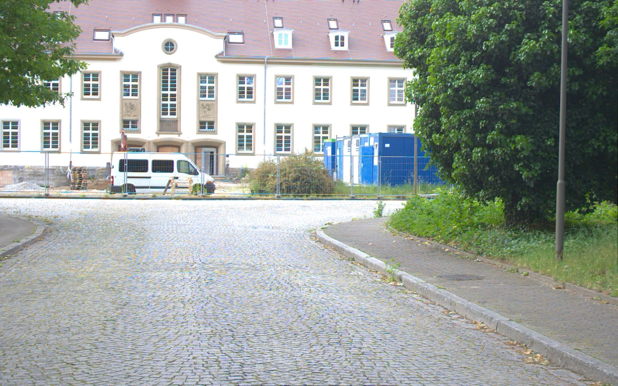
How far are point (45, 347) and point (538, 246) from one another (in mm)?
9782

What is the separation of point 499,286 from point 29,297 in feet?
19.9

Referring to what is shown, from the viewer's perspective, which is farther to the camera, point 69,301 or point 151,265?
point 151,265

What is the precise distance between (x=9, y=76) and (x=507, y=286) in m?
20.8

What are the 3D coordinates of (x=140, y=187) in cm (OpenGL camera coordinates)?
(-843, 10, -5602)

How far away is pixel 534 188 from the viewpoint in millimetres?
18779

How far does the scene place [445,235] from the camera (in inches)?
831

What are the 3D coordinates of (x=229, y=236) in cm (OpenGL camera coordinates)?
(-169, -103, -2406)

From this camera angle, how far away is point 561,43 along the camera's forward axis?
17761 mm

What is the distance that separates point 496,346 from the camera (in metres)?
10.5

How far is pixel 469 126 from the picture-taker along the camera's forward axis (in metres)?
19.0

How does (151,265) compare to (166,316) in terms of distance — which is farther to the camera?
(151,265)

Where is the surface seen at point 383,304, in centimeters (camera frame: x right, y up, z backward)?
(92, -137, -1324)

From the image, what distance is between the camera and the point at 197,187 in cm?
5627

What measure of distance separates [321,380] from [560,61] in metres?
10.9

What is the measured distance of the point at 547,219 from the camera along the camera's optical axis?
2115cm

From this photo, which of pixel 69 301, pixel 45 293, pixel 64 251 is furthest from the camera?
pixel 64 251

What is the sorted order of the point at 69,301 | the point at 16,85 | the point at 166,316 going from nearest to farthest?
1. the point at 166,316
2. the point at 69,301
3. the point at 16,85

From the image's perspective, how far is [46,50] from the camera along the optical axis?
27.9 m

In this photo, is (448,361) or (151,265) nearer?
(448,361)

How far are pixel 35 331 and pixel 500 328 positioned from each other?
4.64 m

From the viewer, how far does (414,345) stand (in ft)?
32.8

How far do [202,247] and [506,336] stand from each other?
10.4 metres
